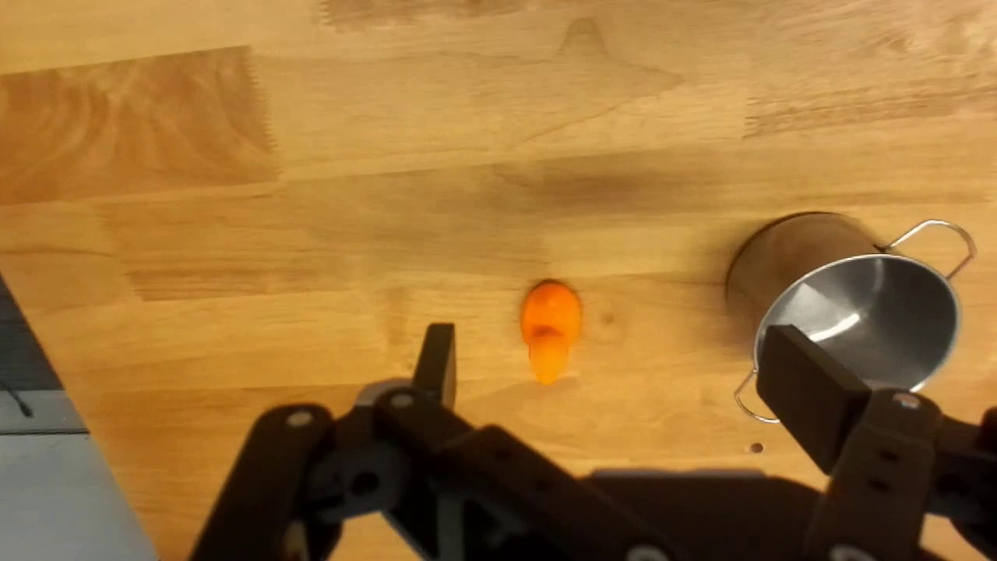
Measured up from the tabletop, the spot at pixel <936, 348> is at five centimetres.
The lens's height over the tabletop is thirty-two centimetres.
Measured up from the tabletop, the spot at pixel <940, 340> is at five centimetres.
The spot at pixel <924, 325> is three centimetres above the tabletop.
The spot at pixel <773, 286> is five centimetres above the tabletop.
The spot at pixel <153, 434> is zero centimetres above the tabletop.
